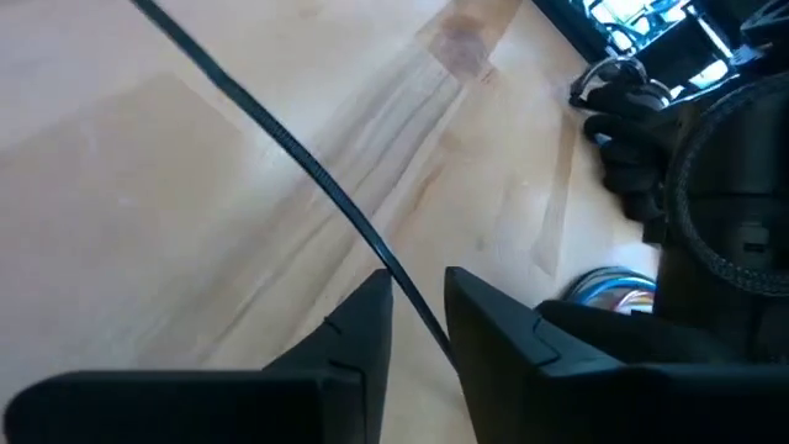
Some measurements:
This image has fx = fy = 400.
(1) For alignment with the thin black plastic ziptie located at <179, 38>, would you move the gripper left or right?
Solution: I'd say left.
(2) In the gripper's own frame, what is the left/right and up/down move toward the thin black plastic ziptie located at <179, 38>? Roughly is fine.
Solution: To line the gripper up with the thin black plastic ziptie located at <179, 38> in its own frame, it should move 9 centimetres to the left and 7 centimetres up.
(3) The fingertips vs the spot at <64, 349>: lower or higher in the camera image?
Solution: In the camera image, the fingertips appear higher than the spot at <64, 349>.
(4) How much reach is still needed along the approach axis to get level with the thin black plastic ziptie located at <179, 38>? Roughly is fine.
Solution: The thin black plastic ziptie located at <179, 38> is 6 centimetres ahead.
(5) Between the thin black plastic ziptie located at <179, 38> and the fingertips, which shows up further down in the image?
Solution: In the image, the fingertips appear further down.
